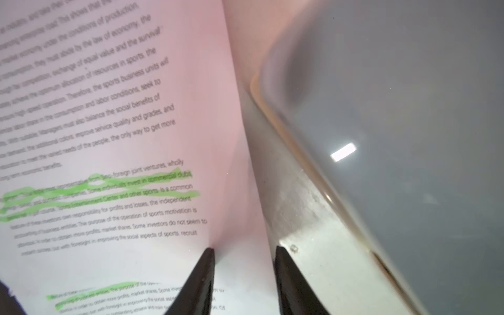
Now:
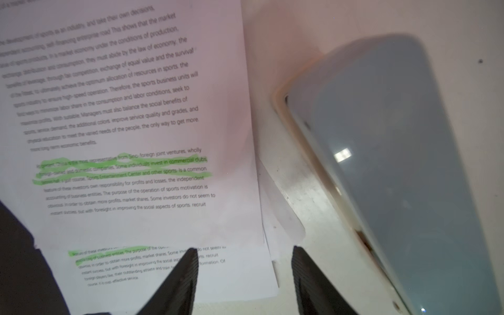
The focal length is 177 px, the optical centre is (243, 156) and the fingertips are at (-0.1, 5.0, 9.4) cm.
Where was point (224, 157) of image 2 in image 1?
[211, 170]
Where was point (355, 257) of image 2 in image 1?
[374, 282]
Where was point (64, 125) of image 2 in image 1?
[22, 148]
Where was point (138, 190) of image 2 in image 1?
[118, 218]
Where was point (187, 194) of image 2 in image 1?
[173, 220]
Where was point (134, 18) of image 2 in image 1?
[83, 2]
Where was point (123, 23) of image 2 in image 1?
[70, 9]
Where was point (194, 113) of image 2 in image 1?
[170, 113]
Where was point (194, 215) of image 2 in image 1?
[185, 245]
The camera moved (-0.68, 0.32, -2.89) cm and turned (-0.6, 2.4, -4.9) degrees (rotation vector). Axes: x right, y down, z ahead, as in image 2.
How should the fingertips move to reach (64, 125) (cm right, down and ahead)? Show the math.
In image 1: (22, 148)
Lens distortion: small
Without the rotation = (22, 148) rotated by (0.6, -2.4, 4.9) degrees = (3, 125)
Shift in x = 3 - 64 = -61 px
Pixels from centre = 3 - 243 = -240 px
Depth = (focal length · move right - pixels from centre · move ahead) / shift = (177 · (-0.68) - (-240) · (-2.89)) / (-61) = (-120.36 - 693.6) / (-61) = -813.96 / (-61) = 13.3 cm
Right of the camera = (x - centre x) · depth / focal length = (64 - 243) · 13.3 / 177 = -13.5 cm
Down from the camera = (y - centre y) · depth / focal length = (125 - 156) · 13.3 / 177 = -2.3 cm
From the fingertips = (right, down, depth) - fingertips = (-13.5, -2.3, 13.3) - (-0.1, 5.0, 9.4) = (-13.4, -7.3, 3.9) cm
Between the fingers? no
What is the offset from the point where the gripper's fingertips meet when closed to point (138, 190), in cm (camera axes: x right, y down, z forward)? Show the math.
In image 1: (118, 218)
Lens distortion: small
Without the rotation = (118, 218) rotated by (0.6, -2.4, 4.9) degrees = (102, 206)
Shift in x = 102 - 138 = -36 px
Pixels from centre = 102 - 243 = -141 px
Depth = (focal length · move right - pixels from centre · move ahead) / shift = (177 · (-0.68) - (-141) · (-2.89)) / (-36) = (-120.36 - 407.49) / (-36) = -527.85 / (-36) = 14.7 cm
Right of the camera ≈ -8.7 cm
Down from the camera ≈ 2.6 cm
From the fingertips = (right, down, depth) - fingertips = (-8.7, 2.6, 14.7) - (-0.1, 5.0, 9.4) = (-8.6, -2.4, 5.3) cm
Between the fingers? no
